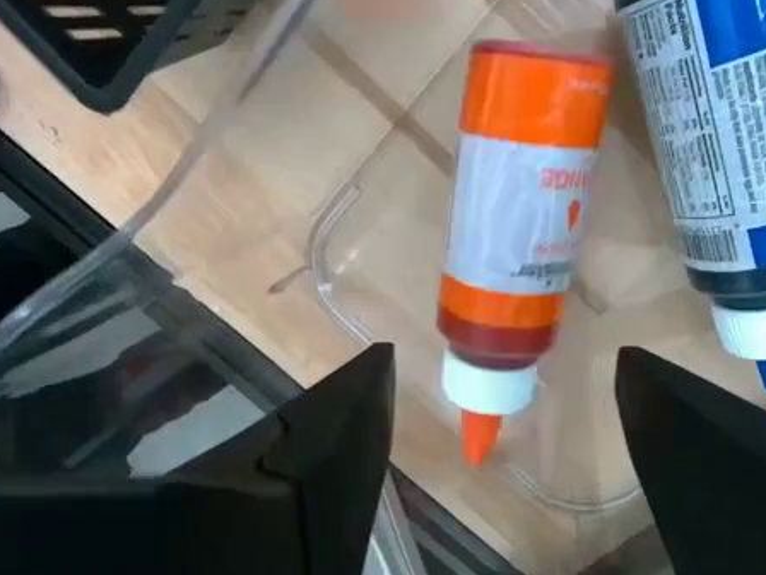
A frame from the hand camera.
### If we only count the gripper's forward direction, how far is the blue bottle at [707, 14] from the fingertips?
Measured along the approach axis, the fingertips are short of the blue bottle at [707, 14] by 2.8 cm.

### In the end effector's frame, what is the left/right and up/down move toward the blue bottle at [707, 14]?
The sideways and vertical offset from the gripper's axis to the blue bottle at [707, 14] is 4.1 cm right and 6.6 cm up.

